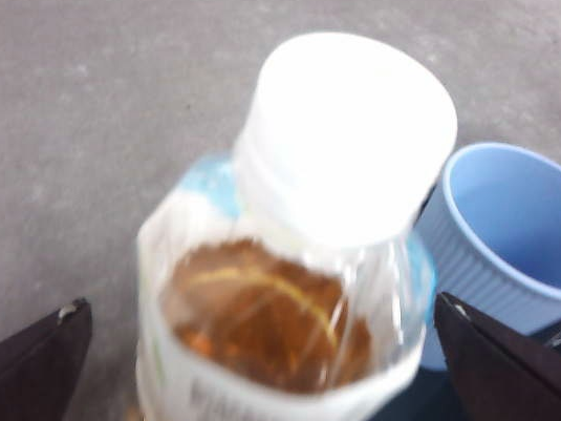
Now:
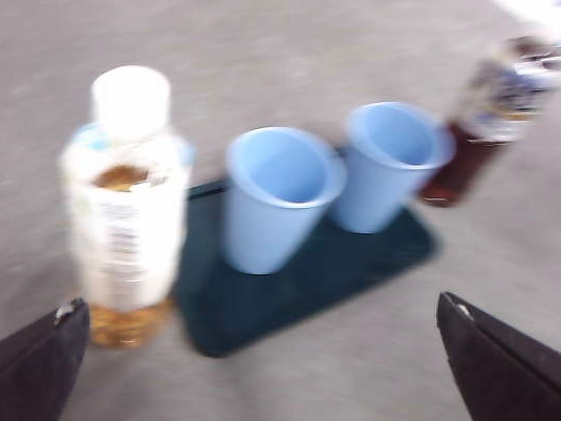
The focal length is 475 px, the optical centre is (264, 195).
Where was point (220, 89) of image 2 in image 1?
hidden
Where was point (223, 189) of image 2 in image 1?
hidden
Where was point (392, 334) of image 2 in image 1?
out of view
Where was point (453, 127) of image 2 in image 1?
out of view
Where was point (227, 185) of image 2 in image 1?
hidden
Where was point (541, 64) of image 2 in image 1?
out of view
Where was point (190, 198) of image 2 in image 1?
hidden
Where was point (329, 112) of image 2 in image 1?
[482, 111]
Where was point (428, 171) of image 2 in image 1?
out of view
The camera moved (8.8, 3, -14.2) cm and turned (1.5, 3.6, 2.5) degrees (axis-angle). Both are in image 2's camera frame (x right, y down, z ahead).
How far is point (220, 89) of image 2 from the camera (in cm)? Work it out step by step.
In image 1: hidden, so can't triangulate
Depth ≈ 58.1 cm
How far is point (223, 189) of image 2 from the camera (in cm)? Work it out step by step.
In image 1: hidden, so can't triangulate
Depth ≈ 47.2 cm
